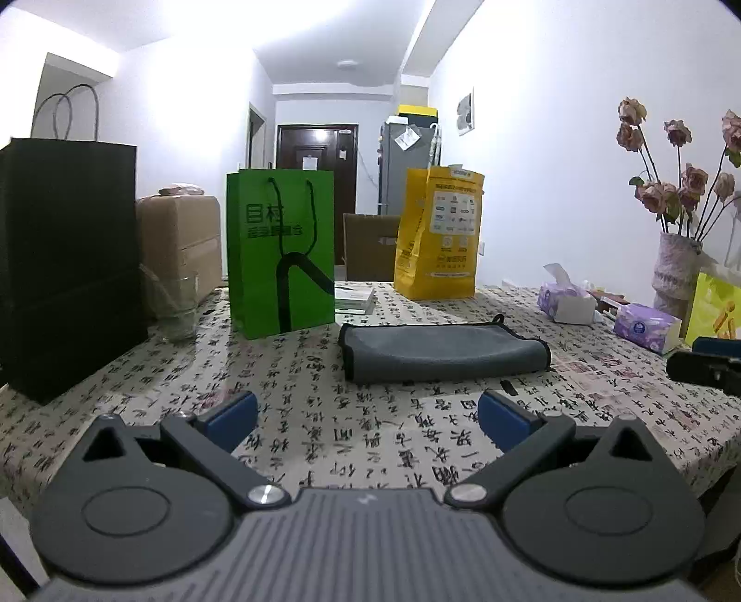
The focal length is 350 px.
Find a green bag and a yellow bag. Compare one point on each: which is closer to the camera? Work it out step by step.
Green bag: pixel (279, 212), depth ≈ 51.4 cm
Yellow bag: pixel (441, 218), depth ≈ 72.2 cm
Depths: 51.4 < 72.2
Closer to the camera: green bag
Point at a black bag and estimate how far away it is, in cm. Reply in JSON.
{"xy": [70, 289], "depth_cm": 32.4}
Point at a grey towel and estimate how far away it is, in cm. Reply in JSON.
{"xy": [446, 352], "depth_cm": 46.9}
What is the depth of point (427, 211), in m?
0.73
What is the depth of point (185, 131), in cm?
242.8
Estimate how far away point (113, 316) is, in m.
0.41
